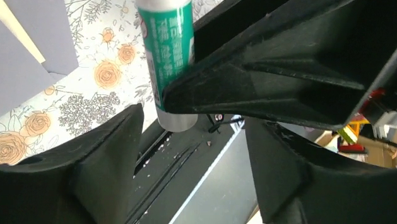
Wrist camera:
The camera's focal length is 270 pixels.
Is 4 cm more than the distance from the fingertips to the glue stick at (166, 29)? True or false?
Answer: False
